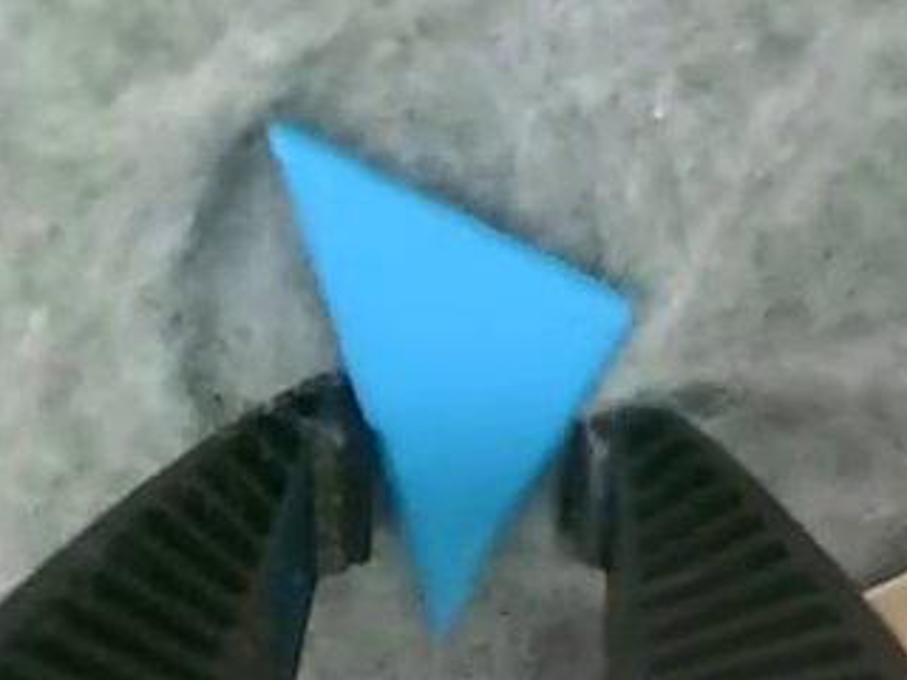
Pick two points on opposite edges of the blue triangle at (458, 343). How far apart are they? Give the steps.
Real span ≈ 2.5 cm
Endpoints: (350, 380), (619, 289)
Span in pixels = √((619 - 350)² + (380 - 289)²) = 284 px
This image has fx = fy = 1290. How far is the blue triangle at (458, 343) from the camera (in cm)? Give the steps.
Distance = focal length · real span / span in pixels = 1290 · 2.5 / 284 = 11.4 cm
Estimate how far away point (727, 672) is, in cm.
8.9
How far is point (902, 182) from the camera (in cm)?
11.7
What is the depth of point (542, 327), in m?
0.110
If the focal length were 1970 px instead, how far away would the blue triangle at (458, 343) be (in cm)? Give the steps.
Distance = focal length · real span / span in pixels = 1970 · 2.5 / 284 = 17.3 cm
